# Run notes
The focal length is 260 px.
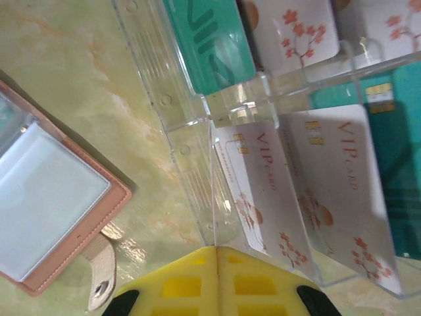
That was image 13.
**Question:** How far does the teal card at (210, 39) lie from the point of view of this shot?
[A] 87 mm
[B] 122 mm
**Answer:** B

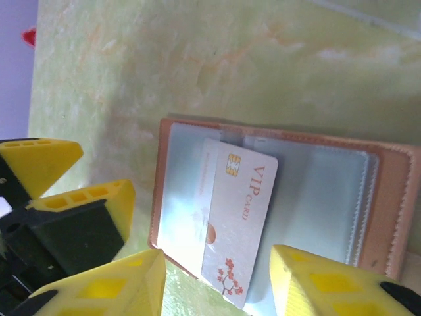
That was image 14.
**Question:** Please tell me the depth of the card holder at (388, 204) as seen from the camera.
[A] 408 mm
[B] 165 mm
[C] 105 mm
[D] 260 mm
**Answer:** C

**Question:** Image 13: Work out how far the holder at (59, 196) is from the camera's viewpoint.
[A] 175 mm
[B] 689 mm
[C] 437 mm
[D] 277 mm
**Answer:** A

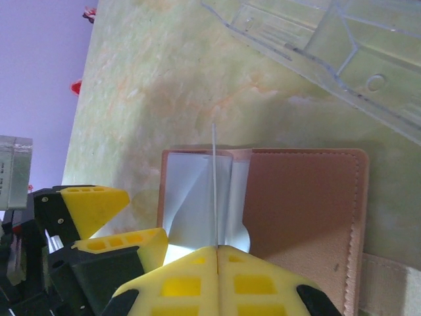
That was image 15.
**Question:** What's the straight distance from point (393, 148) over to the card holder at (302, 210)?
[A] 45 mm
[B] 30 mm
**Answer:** A

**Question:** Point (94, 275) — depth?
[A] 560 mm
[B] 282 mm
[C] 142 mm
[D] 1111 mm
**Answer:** C

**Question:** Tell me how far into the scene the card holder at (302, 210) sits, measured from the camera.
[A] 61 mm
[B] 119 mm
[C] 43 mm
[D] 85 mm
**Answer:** B

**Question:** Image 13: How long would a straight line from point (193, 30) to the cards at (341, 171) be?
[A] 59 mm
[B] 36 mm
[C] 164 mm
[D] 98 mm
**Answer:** D

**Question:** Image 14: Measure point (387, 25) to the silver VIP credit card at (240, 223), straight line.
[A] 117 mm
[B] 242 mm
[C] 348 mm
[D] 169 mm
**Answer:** A

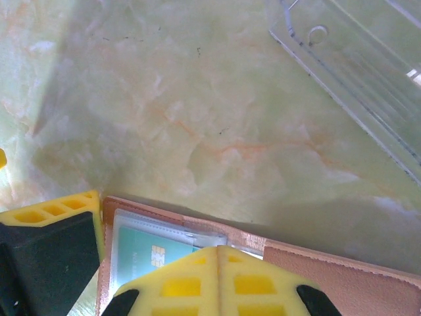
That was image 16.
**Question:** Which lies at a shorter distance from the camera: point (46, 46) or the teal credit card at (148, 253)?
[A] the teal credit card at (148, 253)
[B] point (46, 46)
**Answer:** A

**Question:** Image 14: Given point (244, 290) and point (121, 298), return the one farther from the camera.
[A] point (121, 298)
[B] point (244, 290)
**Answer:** B

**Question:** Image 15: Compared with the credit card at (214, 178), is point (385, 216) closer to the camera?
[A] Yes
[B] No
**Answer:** A

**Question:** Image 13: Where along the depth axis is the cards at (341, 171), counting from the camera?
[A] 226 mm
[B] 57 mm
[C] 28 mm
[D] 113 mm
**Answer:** D

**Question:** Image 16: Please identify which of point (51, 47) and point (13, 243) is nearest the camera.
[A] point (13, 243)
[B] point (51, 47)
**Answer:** A

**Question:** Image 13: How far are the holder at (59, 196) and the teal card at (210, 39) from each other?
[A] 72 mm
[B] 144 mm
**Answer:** B

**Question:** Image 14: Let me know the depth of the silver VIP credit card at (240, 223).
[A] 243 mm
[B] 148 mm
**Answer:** B

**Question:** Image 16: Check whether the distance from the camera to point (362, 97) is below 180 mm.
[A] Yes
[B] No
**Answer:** A

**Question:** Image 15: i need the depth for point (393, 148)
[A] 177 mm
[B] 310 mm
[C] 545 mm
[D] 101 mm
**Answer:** D

